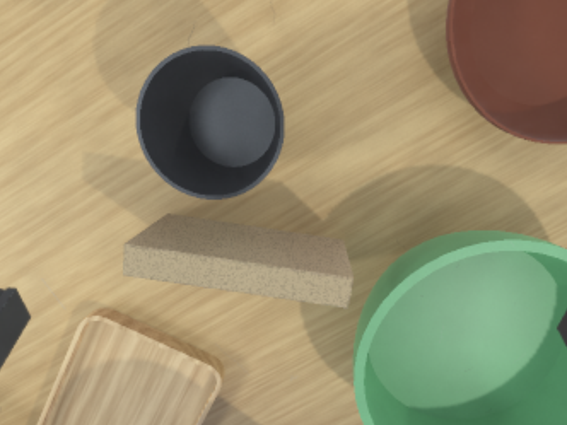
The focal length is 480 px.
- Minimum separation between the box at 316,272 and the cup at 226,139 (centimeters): 2 cm
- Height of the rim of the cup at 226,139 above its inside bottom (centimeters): 5 cm
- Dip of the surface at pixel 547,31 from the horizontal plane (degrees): 0°
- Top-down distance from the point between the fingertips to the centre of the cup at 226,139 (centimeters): 5 cm
